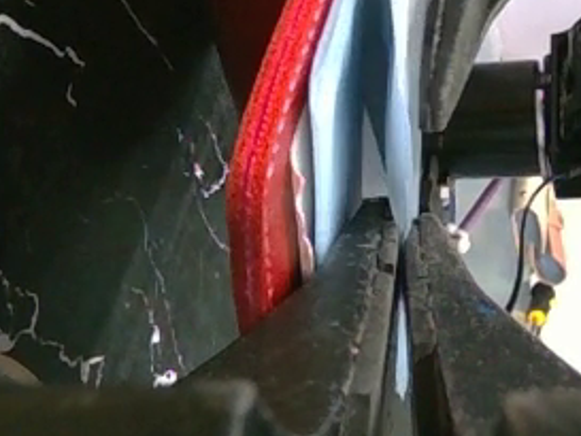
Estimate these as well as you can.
The z-distance from the camera to the spot at column 577, row 186 is 450 millimeters.
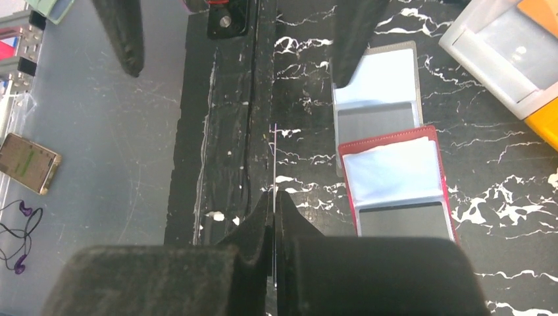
The z-distance from the camera to the spot at column 112, row 212 is 457 millimeters.
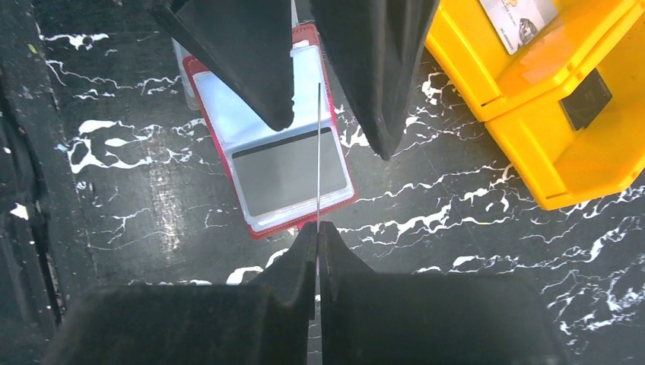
The z-distance from the camera to the spot at column 147, row 248 is 272 millimeters.
